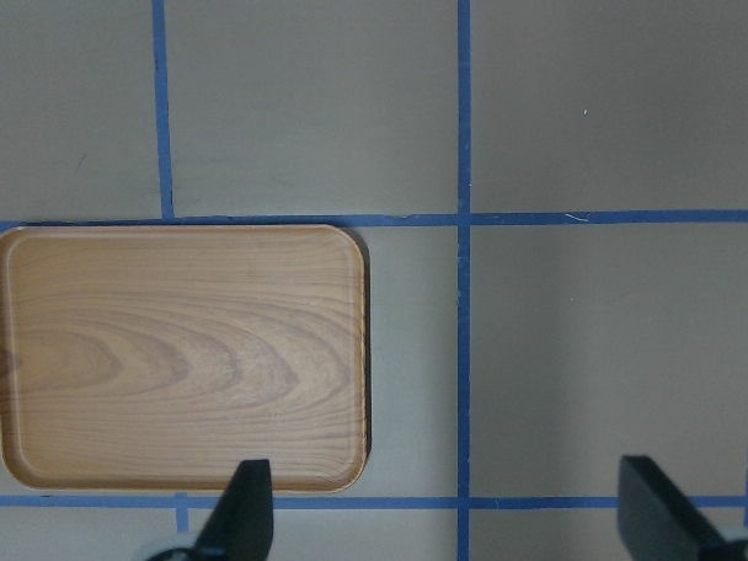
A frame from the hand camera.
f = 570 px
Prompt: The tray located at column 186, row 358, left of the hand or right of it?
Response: Left

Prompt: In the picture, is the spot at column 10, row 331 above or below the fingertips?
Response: Above

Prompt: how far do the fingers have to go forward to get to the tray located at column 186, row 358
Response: Roughly 31.5 centimetres

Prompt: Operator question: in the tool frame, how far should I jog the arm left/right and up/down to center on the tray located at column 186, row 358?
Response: Left 19.2 centimetres, down 5.5 centimetres

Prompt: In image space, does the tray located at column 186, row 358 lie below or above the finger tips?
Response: Above

